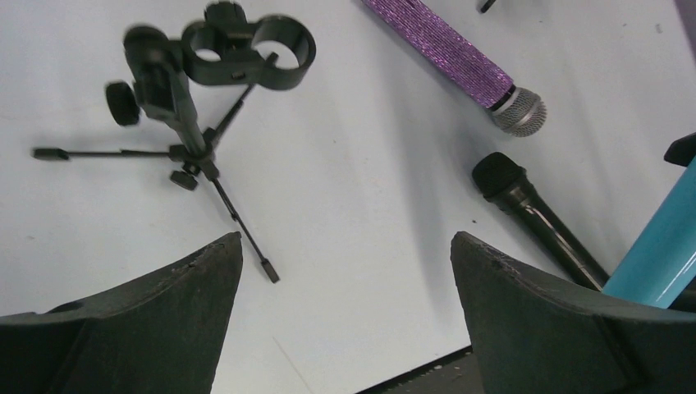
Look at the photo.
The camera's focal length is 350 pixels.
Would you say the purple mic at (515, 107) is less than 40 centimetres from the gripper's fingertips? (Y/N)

Y

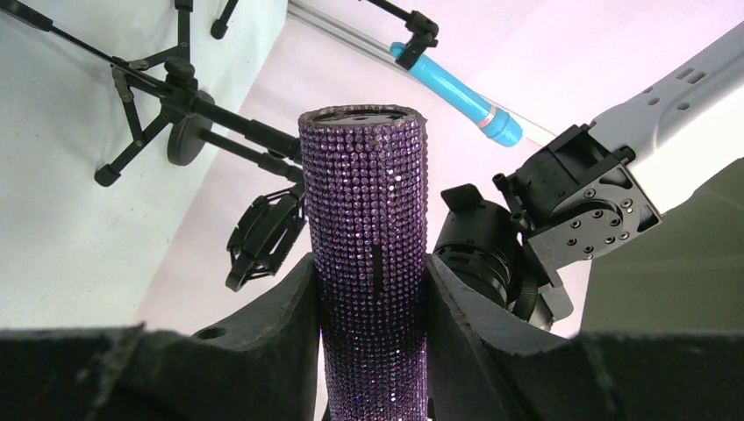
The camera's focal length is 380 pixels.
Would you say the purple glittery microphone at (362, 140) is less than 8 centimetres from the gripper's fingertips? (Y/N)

Y

